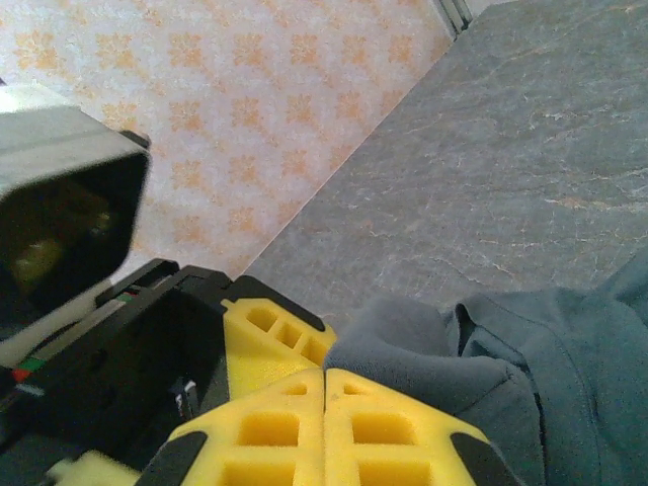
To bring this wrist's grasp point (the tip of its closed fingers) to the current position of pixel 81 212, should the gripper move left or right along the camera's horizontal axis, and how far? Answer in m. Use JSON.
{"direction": "left", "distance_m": 0.058}

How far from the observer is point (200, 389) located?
0.157 meters

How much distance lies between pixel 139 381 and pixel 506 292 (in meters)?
0.298

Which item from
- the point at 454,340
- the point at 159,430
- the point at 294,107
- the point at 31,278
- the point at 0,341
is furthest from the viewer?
the point at 294,107

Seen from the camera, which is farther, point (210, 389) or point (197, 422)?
point (210, 389)

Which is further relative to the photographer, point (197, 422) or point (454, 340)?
point (454, 340)

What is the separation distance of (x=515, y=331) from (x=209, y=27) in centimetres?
58.0

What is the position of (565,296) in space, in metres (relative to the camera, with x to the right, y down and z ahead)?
(0.178, 0.042, 0.295)

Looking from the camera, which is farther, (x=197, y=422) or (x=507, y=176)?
(x=507, y=176)

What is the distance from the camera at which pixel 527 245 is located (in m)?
0.352

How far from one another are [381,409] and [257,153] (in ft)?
2.146

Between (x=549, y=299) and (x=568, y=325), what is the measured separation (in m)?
0.037

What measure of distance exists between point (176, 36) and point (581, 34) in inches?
21.23

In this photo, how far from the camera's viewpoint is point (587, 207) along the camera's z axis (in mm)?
336

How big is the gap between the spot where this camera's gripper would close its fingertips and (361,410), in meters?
0.023

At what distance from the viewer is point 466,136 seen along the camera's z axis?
1.633 feet

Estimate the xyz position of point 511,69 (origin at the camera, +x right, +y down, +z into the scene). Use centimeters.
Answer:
(24.4, -22.6, 52.0)

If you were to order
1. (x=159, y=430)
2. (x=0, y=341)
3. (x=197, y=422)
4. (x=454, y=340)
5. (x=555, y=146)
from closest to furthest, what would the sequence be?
(x=197, y=422)
(x=0, y=341)
(x=159, y=430)
(x=454, y=340)
(x=555, y=146)

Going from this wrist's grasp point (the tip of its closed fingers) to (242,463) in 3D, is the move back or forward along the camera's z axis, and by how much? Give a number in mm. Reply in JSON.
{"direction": "back", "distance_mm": 35}

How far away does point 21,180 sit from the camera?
0.072m

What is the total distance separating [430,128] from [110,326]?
0.521 metres

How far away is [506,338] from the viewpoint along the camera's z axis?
29.1 cm

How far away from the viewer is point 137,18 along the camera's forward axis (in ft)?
1.798

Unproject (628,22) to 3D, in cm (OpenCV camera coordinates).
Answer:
(33.1, -23.9, 43.4)

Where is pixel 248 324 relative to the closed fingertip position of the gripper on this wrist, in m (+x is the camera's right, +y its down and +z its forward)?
(-0.028, -0.005, 0.045)

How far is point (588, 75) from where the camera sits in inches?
16.74

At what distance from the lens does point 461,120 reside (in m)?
0.523
